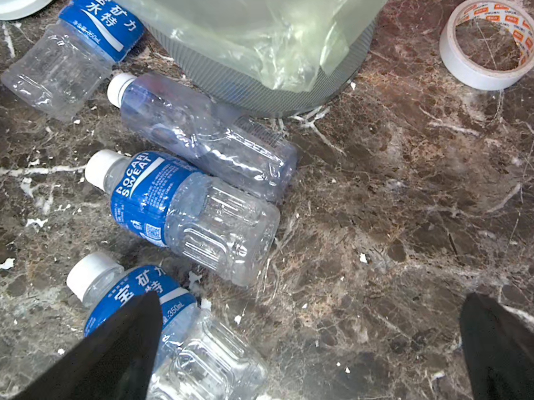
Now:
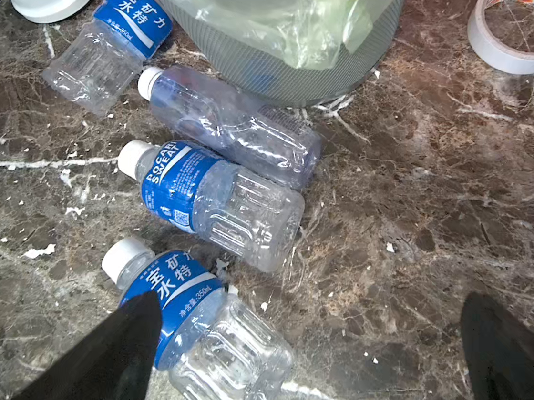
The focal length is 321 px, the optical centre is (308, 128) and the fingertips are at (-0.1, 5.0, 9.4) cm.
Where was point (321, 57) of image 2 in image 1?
[297, 80]
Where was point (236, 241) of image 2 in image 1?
[210, 256]
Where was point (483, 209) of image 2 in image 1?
[451, 220]
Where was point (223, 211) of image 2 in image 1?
[197, 225]
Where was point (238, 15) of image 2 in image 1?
[213, 35]
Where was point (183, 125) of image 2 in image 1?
[155, 133]
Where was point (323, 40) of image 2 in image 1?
[300, 64]
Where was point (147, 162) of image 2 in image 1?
[116, 173]
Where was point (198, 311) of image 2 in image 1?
[170, 329]
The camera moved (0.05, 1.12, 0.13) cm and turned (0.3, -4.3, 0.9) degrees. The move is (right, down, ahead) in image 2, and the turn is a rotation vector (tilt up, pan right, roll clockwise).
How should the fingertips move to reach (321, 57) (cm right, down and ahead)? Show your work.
Match in image 1: (297, 80)
Lens distortion: small, but non-square pixels can throw off triangulation
Depth by eye ≈ 16.1 cm
Right of the camera ≈ 0.7 cm
Down from the camera ≈ -3.3 cm
Offset = (right, down, depth) - fingertips = (0.7, -3.3, 16.1) - (-0.1, 5.0, 9.4) = (0.8, -8.3, 6.7) cm
If I closed now, would that point be between the fingertips? no
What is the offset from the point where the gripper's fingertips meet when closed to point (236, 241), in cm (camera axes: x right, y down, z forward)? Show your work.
Match in image 1: (210, 256)
Lens distortion: small, but non-square pixels can throw off triangulation
Depth by eye ≈ 23.7 cm
Right of the camera ≈ -5.3 cm
Down from the camera ≈ 7.8 cm
Offset = (right, down, depth) - fingertips = (-5.3, 7.8, 23.7) - (-0.1, 5.0, 9.4) = (-5.2, 2.8, 14.3) cm
If I closed now, would that point be between the fingertips? no
